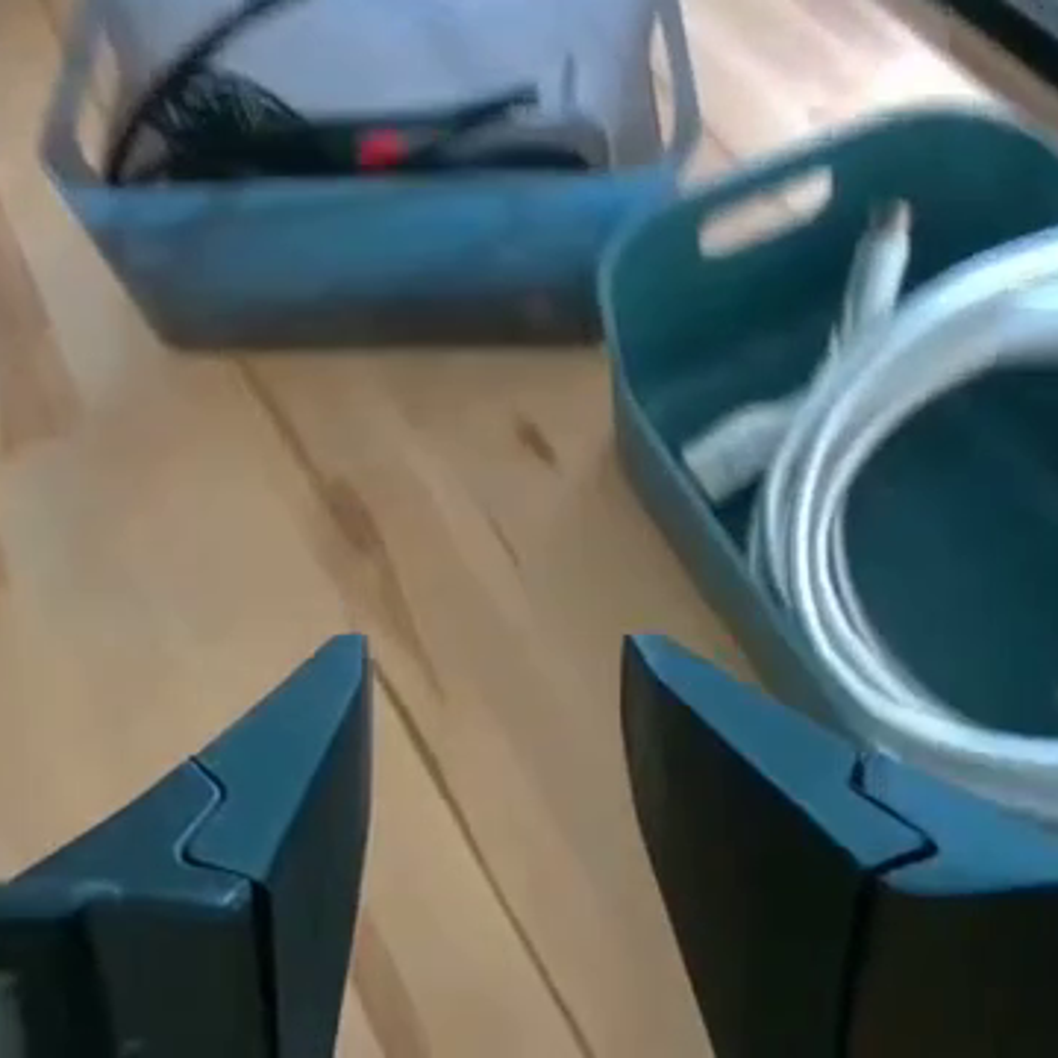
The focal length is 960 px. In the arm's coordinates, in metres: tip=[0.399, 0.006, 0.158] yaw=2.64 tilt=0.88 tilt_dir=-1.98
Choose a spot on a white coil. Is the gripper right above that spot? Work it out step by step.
White coil: at (1035, 442)
Where the gripper would land: (531, 903)
Offset right in the image: about 0.165 m
Offset up in the image: about 0.134 m
Image right, in the arm's axes = (cos(yaw), sin(yaw)) = (cos(2.64), sin(2.64)) = (-0.877, 0.481)
Image up, in the arm's axes = (-sin(yaw), cos(yaw)) = (-0.481, -0.877)
Move = offset right * image right + offset up * image up = 0.165 * (-0.877, 0.481) + 0.134 * (-0.481, -0.877) = (-0.209, -0.038) m
New position = tip + move = (0.399, 0.006) + (-0.209, -0.038) = (0.190, -0.032) m
Length of the move = sqrt((-0.209)^2 + (-0.038)^2) = 0.212 m
Lined up (within 0.02 m)? 0.212 >= 0.02, so no
